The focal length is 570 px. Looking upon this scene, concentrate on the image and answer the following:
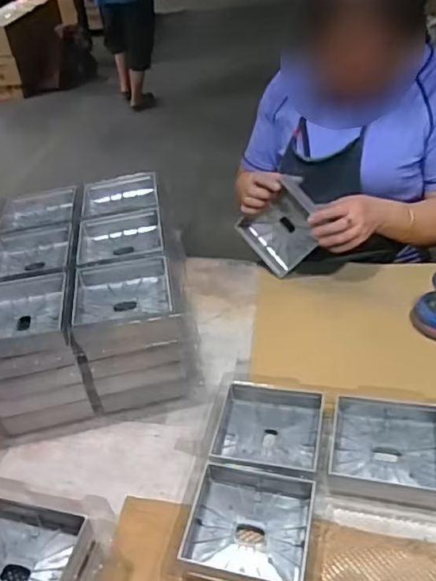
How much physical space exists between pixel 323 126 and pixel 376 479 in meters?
0.763

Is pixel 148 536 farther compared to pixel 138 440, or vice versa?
pixel 138 440

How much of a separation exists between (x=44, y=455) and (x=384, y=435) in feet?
1.588

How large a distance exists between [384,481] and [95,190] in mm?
748

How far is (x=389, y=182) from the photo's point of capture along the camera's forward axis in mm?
1196

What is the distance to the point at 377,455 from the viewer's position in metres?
0.763

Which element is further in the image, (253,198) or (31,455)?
(253,198)

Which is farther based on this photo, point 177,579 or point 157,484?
point 157,484

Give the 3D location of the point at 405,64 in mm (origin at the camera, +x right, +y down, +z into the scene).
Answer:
(317, -387, 1076)

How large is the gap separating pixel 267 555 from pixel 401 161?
820 millimetres

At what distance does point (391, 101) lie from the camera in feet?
3.756

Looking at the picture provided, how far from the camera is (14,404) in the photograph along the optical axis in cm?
80.9

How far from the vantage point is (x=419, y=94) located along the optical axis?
1.145 metres

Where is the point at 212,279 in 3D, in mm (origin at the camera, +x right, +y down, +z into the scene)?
(-16, -19, 1172)

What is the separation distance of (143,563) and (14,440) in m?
0.306

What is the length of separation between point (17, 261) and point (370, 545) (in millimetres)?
689

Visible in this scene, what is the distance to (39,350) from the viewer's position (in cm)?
75.1

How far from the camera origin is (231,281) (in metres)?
1.163

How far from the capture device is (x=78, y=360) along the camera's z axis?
0.780m

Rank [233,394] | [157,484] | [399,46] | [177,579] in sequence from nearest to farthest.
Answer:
[177,579], [157,484], [233,394], [399,46]

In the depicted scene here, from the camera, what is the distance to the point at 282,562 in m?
0.638

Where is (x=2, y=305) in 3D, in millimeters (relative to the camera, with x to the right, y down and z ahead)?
(-335, 23, 852)

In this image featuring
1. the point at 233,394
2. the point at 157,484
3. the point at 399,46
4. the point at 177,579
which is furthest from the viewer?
the point at 399,46
